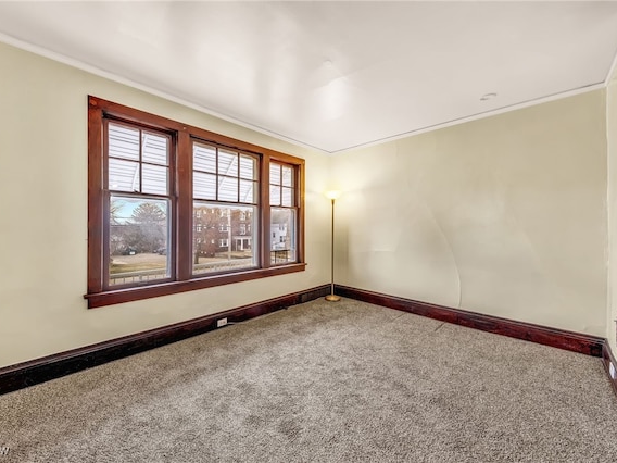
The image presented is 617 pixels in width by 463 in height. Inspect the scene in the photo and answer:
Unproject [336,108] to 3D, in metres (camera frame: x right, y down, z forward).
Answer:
(0.31, -1.42, 3.21)

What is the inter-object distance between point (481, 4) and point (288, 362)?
116 inches

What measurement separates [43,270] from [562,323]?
187 inches

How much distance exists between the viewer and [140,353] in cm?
256

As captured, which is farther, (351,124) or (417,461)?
(351,124)

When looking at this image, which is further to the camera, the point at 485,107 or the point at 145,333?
the point at 485,107

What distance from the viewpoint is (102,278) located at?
242 centimetres

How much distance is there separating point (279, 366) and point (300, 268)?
207cm

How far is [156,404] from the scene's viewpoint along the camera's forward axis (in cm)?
182

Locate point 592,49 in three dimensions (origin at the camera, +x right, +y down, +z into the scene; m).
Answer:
(2.19, -1.41, 2.25)

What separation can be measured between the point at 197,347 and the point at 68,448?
130cm

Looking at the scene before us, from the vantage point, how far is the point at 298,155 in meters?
4.39

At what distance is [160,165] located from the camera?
2862 mm

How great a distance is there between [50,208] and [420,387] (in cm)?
321

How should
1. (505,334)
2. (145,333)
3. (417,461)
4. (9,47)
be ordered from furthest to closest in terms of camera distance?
(505,334) → (145,333) → (9,47) → (417,461)

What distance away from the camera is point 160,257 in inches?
114

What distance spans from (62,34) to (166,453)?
9.38ft

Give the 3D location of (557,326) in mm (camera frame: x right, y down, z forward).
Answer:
(2514, 961, 2919)

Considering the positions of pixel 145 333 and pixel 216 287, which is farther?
pixel 216 287

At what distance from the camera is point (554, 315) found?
116 inches

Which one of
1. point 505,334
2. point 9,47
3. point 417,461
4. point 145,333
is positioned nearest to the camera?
point 417,461

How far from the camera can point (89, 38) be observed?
1998 millimetres

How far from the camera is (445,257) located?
3.67 m
